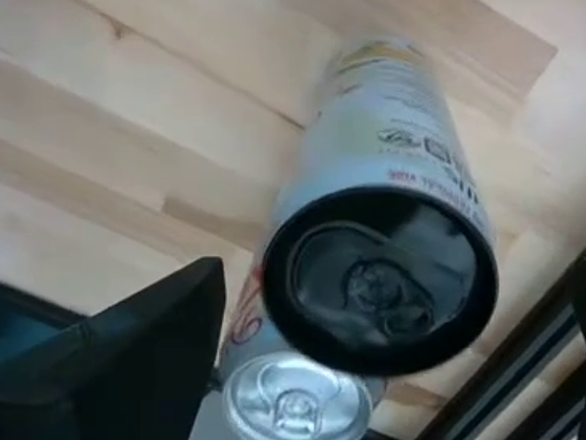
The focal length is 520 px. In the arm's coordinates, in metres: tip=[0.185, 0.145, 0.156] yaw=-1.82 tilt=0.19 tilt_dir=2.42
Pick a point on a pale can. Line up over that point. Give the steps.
Pale can: at (366, 150)
Spot straight below the gripper: (412, 251)
Offset right in the picture ≈ -0.012 m
Offset up in the picture ≈ 0.018 m
Picture right, in the arm's axes = (cos(yaw), sin(yaw)) = (cos(-1.82), sin(-1.82)) = (-0.247, -0.969)
Picture up, in the arm's axes = (-sin(yaw), cos(yaw)) = (0.969, -0.247)
Move = offset right × picture right + offset up × picture up = -0.012 × (-0.247, -0.969) + 0.018 × (0.969, -0.247) = (0.020, 0.007) m
New position = tip + move = (0.185, 0.145) + (0.020, 0.007) = (0.205, 0.152) m
Distance to move = √(0.020² + 0.007²) = 0.021 m
Lined up before the move (within 0.02 m)? 0.021 ≥ 0.02, so no
